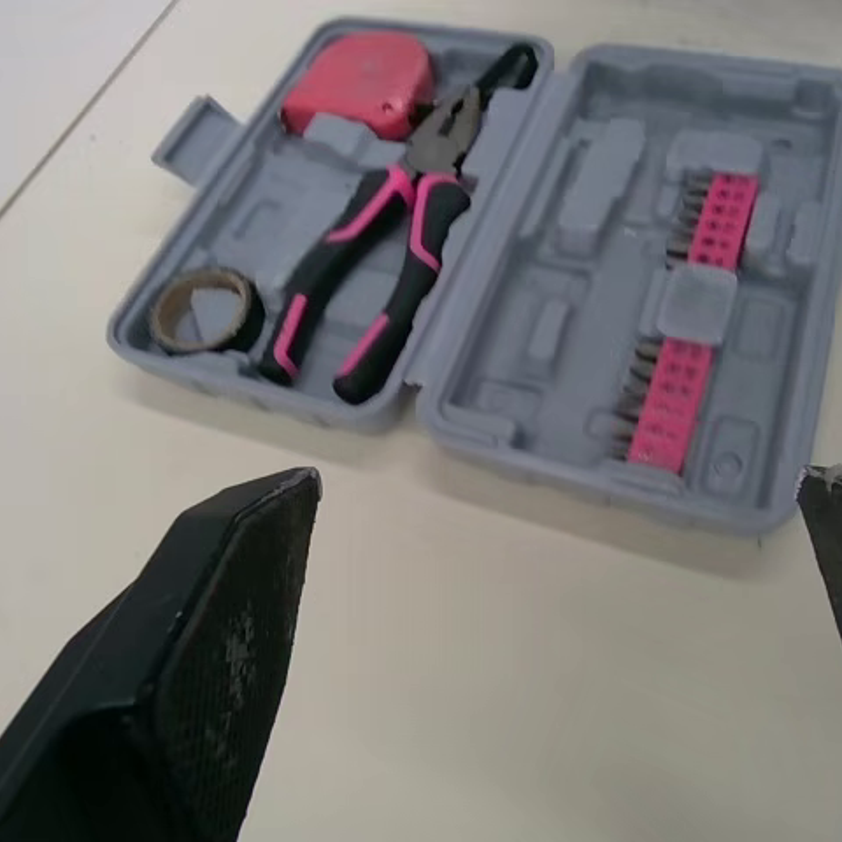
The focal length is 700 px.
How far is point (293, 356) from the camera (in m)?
0.242
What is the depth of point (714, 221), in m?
0.242
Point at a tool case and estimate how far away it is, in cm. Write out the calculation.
Pixel: (558, 279)
Endpoints: (196, 193), (834, 311)
Size in the image = sqrt((834 - 196)**2 + (311 - 193)**2) = 649 px
Actual size ~ 24.2 cm
Distance = focal length * actual size / size in the image = 700 * 24.2 / 649 = 26.1 cm
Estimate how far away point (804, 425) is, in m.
0.207
